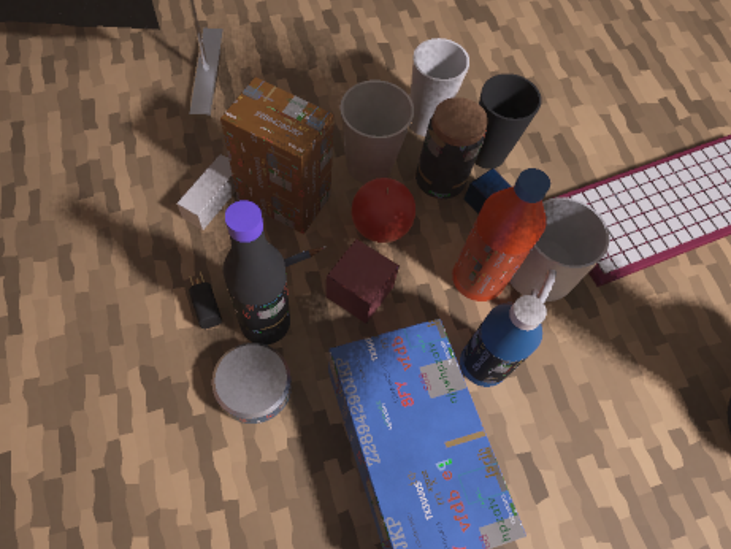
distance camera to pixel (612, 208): 0.78 metres.
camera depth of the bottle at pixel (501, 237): 0.60 metres.
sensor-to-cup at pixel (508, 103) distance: 0.78 metres.
